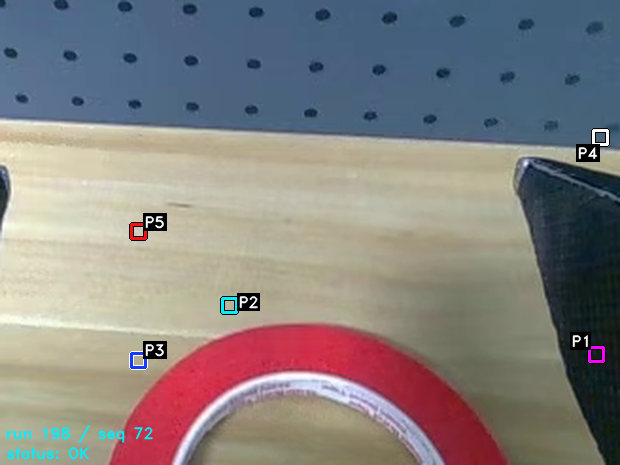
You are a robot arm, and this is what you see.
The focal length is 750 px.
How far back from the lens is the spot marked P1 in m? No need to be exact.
0.09
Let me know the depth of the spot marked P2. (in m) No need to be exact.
0.26
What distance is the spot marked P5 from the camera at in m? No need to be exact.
0.27
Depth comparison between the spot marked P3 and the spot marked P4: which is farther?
spot marked P4
